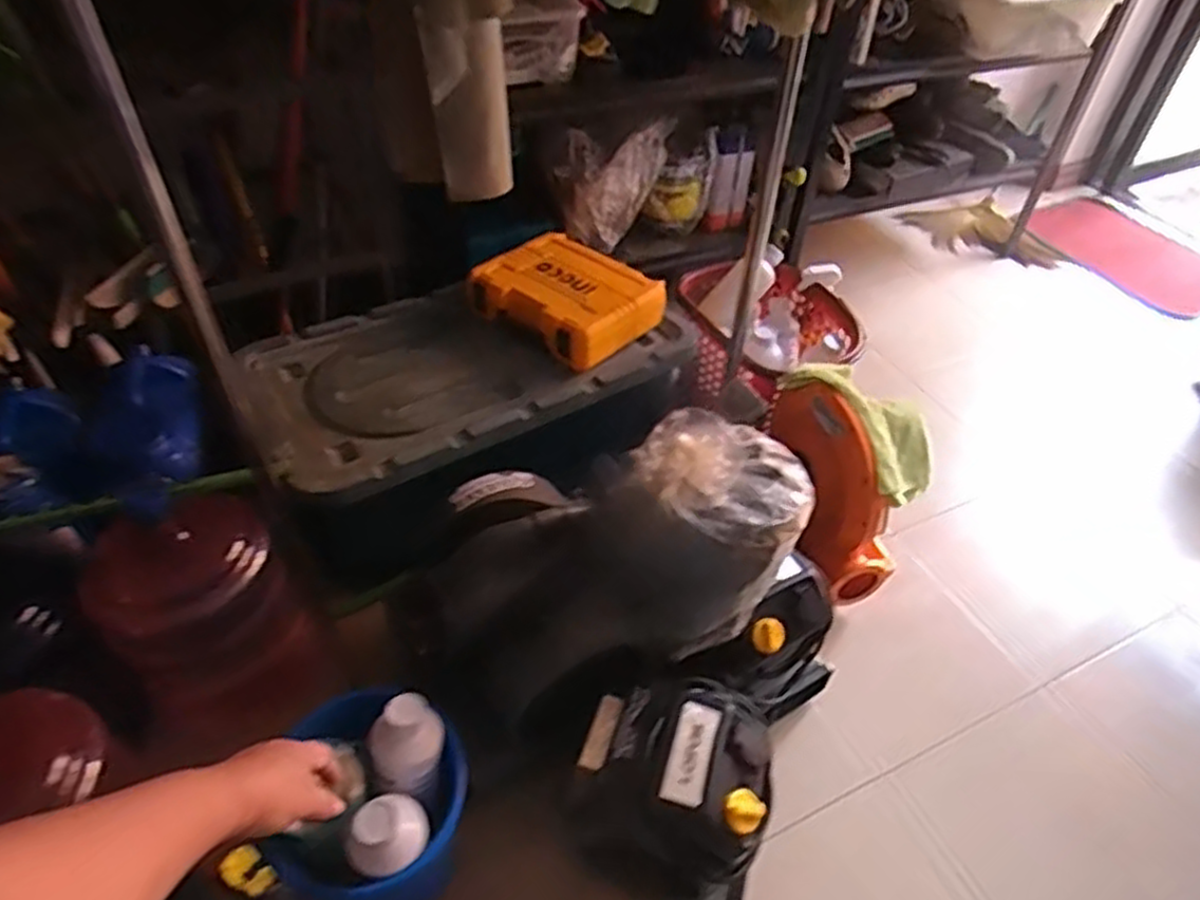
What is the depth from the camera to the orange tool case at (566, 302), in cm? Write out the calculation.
Opposite edges: (485, 261), (641, 337)
Real span parallel to the image plane ≈ 34.8 cm
Span in the image = √((641 - 485)² + (337 - 261)²) = 174 px
Focal length ≈ 770 px
Depth = focal length × real span / span in the image = 770 × 34.8 / 174 = 154.0 cm
